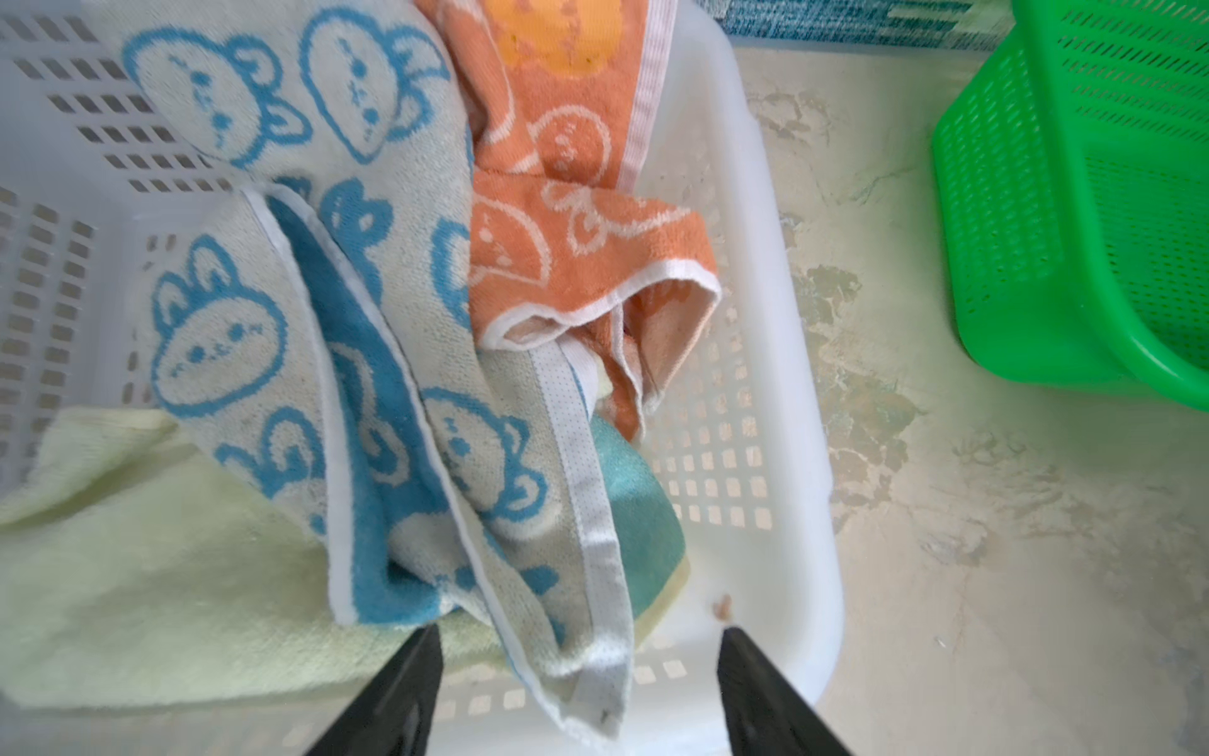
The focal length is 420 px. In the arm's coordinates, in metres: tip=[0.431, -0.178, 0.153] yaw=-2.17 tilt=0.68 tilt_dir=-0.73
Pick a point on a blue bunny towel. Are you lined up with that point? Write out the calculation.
Blue bunny towel: at (447, 481)
Spot straight below the gripper: (558, 550)
Offset right in the picture ≈ -0.036 m
Offset up in the picture ≈ 0.025 m
Picture right, in the arm's axes = (cos(yaw), sin(yaw)) = (cos(-2.17), sin(-2.17)) = (-0.564, -0.826)
Picture up, in the arm's axes = (-sin(yaw), cos(yaw)) = (0.826, -0.564)
Move = offset right × picture right + offset up × picture up = -0.036 × (-0.564, -0.826) + 0.025 × (0.826, -0.564) = (0.041, 0.016) m
New position = tip + move = (0.431, -0.178) + (0.041, 0.016) = (0.472, -0.162) m
Distance to move = √(0.041² + 0.016²) = 0.044 m
Lined up (within 0.02 m)? 0.044 ≥ 0.02, so no
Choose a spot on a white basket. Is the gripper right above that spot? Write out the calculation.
White basket: at (107, 190)
Spot straight below the gripper: (558, 550)
Offset right in the picture ≈ -0.231 m
Offset up in the picture ≈ 0.159 m
Picture right, in the arm's axes = (cos(yaw), sin(yaw)) = (cos(-2.17), sin(-2.17)) = (-0.564, -0.826)
Picture up, in the arm's axes = (-sin(yaw), cos(yaw)) = (0.826, -0.564)
Move = offset right × picture right + offset up × picture up = -0.231 × (-0.564, -0.826) + 0.159 × (0.826, -0.564) = (0.262, 0.101) m
New position = tip + move = (0.431, -0.178) + (0.262, 0.101) = (0.693, -0.077) m
Distance to move = √(0.262² + 0.101²) = 0.281 m
Lined up (within 0.02 m)? 0.281 ≥ 0.02, so no
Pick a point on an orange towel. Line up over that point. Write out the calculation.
Orange towel: at (589, 261)
Spot straight below the gripper: (558, 550)
Offset right in the picture ≈ 0.010 m
Offset up in the picture ≈ 0.101 m
Picture right, in the arm's axes = (cos(yaw), sin(yaw)) = (cos(-2.17), sin(-2.17)) = (-0.564, -0.826)
Picture up, in the arm's axes = (-sin(yaw), cos(yaw)) = (0.826, -0.564)
Move = offset right × picture right + offset up × picture up = 0.010 × (-0.564, -0.826) + 0.101 × (0.826, -0.564) = (0.078, -0.065) m
New position = tip + move = (0.431, -0.178) + (0.078, -0.065) = (0.509, -0.243) m
Distance to move = √(0.078² + (-0.065)²) = 0.102 m
Lined up before moving (within 0.02 m)? 0.102 ≥ 0.02, so no
